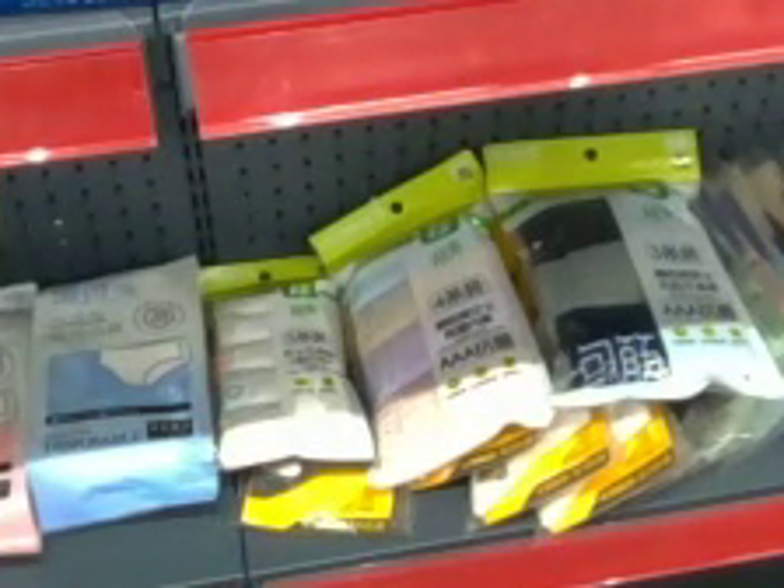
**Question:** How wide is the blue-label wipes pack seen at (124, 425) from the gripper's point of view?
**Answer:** 4.3 inches.

